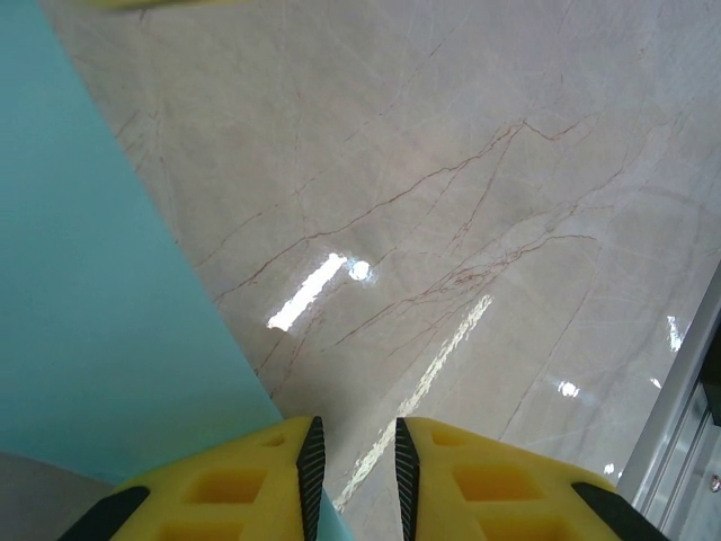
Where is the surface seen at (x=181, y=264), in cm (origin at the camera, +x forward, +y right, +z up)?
(7.6, -3.0, 0.1)

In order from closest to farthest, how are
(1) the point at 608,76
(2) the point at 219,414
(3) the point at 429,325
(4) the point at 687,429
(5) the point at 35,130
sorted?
(5) the point at 35,130
(2) the point at 219,414
(3) the point at 429,325
(1) the point at 608,76
(4) the point at 687,429

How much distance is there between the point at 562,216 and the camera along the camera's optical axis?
0.471 feet

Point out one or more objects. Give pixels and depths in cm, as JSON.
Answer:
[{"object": "paper", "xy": [103, 283], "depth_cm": 7.1}, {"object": "frame rail", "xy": [676, 395], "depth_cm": 22.7}]

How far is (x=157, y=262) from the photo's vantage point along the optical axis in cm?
7.4

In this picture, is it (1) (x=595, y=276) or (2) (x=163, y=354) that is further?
(1) (x=595, y=276)

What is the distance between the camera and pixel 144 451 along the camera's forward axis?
7.7 cm

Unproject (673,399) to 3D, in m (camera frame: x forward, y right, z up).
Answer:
(0.225, 0.164, -0.066)

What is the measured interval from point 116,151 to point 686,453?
30.7 centimetres

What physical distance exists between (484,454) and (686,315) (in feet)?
0.687

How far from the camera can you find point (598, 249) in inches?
6.30

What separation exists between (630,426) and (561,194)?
0.395ft

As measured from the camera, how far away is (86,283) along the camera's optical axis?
0.069 meters

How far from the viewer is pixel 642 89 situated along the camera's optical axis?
0.546 ft

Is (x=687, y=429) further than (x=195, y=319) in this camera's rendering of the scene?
Yes

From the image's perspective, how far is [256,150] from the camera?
8.2 cm

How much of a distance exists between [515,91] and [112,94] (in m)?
0.102

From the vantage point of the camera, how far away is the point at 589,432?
0.563 feet
